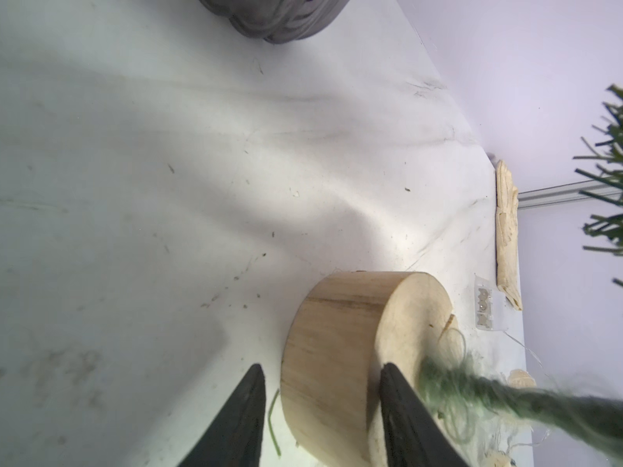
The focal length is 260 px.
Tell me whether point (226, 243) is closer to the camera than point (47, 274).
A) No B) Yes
A

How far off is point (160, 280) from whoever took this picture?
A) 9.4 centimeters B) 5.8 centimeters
A

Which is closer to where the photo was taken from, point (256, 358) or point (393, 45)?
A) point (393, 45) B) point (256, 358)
B

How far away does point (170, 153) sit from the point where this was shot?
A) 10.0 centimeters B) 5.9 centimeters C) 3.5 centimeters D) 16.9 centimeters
A

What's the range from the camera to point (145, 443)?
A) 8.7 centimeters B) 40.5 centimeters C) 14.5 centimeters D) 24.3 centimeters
A

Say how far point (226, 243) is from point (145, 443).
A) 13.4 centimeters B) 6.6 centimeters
B

